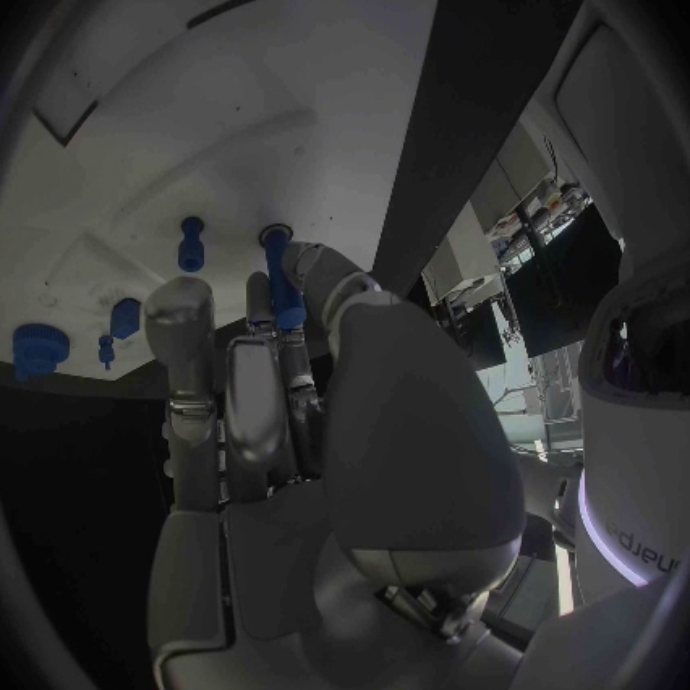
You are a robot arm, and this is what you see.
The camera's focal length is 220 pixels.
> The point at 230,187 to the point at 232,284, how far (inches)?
roughly 3 in
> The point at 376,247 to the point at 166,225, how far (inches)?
roughly 7 in
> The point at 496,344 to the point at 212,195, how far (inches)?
roughly 64 in
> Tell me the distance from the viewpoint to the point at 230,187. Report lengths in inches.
3 in, roughly.
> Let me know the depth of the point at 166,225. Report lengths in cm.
8 cm, roughly.
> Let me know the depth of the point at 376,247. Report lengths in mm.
It's 202 mm away.
